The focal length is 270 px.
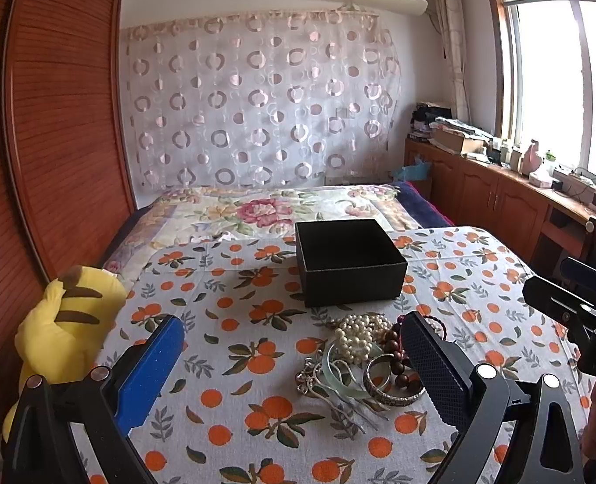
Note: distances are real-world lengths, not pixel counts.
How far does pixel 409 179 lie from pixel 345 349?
1922mm

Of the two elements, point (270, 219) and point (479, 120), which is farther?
point (479, 120)

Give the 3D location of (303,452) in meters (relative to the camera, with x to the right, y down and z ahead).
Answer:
(0.005, 0.173, 0.173)

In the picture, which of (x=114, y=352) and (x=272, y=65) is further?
(x=272, y=65)

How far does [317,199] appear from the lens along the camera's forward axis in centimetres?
138.4

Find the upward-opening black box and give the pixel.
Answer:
(350, 261)

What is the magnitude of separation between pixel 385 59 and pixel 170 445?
8.360 feet

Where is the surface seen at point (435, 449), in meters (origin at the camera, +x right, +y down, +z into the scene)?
(0.120, 0.180, 0.159)

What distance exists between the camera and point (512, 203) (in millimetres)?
1159

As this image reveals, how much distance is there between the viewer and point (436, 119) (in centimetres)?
171.6

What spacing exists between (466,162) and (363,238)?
158.6 centimetres

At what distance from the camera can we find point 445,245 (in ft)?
1.492

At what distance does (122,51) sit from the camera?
1459mm

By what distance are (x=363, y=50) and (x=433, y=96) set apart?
80.1 cm

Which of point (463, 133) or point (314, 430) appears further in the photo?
point (463, 133)

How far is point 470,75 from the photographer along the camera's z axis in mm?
1603

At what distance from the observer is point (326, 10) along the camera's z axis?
1.580 meters

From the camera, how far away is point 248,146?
81.73 inches
